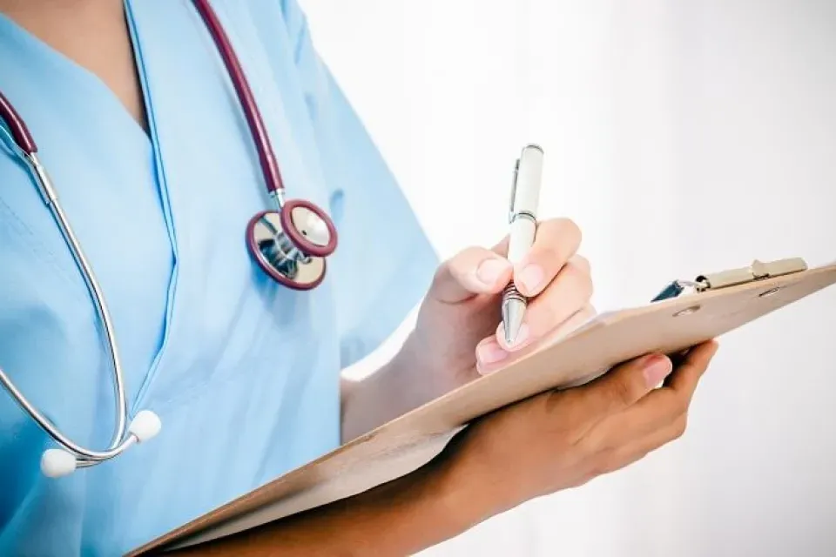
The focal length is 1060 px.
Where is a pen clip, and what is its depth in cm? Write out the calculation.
Pixel: (513, 191)
Endpoints: (509, 223), (517, 158)
Size in pixels = √((517 − 509)² + (223 − 158)²) = 65 px
Actual size ≈ 4.0 cm
Distance from the camera = focal length × actual size / size in pixels = 1060 × 4.0 / 65 = 65.2 cm
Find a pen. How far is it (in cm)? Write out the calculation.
Pixel: (522, 231)
Endpoints: (508, 343), (530, 144)
Size in pixels = √((530 − 508)² + (343 − 144)²) = 200 px
Actual size ≈ 12.2 cm
Distance from the camera = focal length × actual size / size in pixels = 1060 × 12.2 / 200 = 64.7 cm
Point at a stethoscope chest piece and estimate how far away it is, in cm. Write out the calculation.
Pixel: (293, 243)
Endpoints: (255, 215), (325, 268)
Size in pixels = √((325 − 255)² + (268 − 215)²) = 88 px
Actual size ≈ 5.7 cm
Distance from the camera = focal length × actual size / size in pixels = 1060 × 5.7 / 88 = 68.7 cm
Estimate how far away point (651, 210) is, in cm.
91.6
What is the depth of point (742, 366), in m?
0.901
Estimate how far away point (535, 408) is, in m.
0.556
